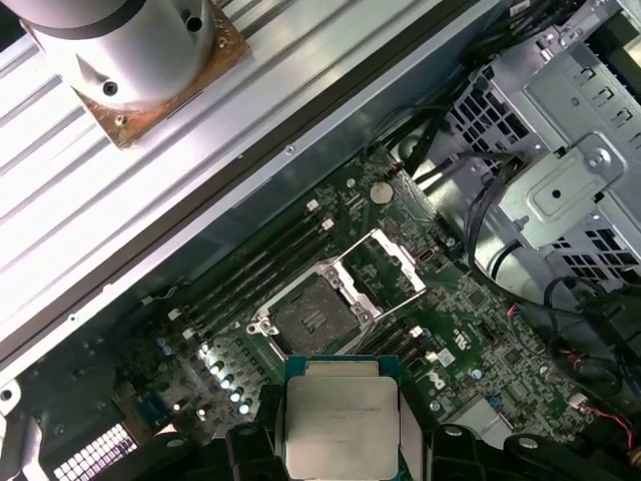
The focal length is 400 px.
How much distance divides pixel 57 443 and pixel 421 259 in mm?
281

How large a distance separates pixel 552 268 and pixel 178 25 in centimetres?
38.8

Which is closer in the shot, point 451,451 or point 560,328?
point 451,451

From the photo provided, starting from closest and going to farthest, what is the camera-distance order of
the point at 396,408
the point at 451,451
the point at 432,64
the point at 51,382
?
the point at 451,451 → the point at 396,408 → the point at 51,382 → the point at 432,64

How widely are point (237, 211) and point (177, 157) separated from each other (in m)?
0.157

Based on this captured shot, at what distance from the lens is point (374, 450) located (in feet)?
0.483

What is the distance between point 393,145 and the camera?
36.6 cm

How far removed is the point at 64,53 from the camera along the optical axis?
0.306 metres

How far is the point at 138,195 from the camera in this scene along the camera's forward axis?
37.5cm

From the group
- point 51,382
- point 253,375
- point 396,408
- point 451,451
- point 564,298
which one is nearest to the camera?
point 451,451

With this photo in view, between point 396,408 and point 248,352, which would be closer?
point 396,408

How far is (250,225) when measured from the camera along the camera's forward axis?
0.321 m

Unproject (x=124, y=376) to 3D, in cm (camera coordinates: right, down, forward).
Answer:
(-16.1, 11.0, 32.9)

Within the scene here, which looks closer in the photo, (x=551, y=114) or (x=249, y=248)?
(x=551, y=114)

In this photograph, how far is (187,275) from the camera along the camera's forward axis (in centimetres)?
33.9

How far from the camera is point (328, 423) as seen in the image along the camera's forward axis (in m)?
0.148

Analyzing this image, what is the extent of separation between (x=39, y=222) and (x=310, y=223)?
0.261 metres

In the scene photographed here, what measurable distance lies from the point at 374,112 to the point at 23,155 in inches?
13.44

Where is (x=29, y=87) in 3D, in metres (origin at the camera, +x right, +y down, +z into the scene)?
(-0.283, -0.154, 0.384)

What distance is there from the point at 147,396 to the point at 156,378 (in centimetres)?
1.6

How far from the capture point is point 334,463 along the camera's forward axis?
0.481 feet

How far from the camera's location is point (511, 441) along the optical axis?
10.6cm

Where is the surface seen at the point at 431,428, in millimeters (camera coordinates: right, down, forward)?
(33, 54, 116)
